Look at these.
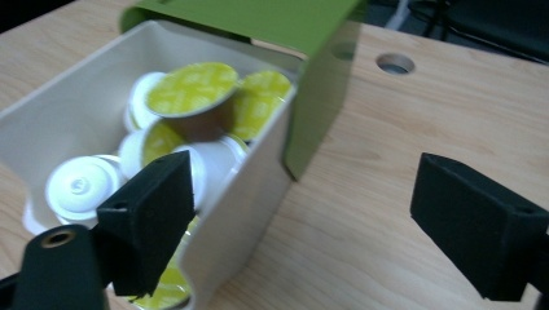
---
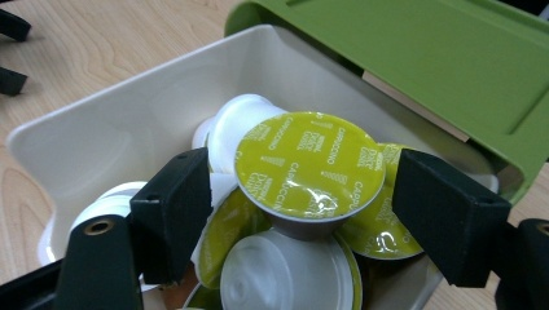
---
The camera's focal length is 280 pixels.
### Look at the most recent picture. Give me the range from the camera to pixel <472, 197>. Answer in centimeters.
The z-distance from the camera to pixel <472, 197> is 6.4 centimetres.

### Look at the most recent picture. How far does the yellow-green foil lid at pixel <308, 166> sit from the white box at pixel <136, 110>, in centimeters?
The direct distance between the white box at pixel <136, 110> and the yellow-green foil lid at pixel <308, 166> works out to 8.8 centimetres.

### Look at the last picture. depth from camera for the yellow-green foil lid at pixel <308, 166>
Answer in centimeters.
The z-distance from the camera to the yellow-green foil lid at pixel <308, 166> is 9.7 centimetres.

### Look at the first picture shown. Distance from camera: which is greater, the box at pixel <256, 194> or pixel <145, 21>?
Of the box at pixel <256, 194> and pixel <145, 21>, the one sitting further away is pixel <145, 21>.

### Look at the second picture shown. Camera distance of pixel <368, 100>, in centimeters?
Along the camera's viewing axis, pixel <368, 100> is 13.3 centimetres out.

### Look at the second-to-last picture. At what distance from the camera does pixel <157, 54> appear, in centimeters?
Seen from the camera, pixel <157, 54> lies at a depth of 21.8 centimetres.

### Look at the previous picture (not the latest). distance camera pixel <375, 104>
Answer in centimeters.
The camera sees pixel <375, 104> at a depth of 31.8 centimetres.

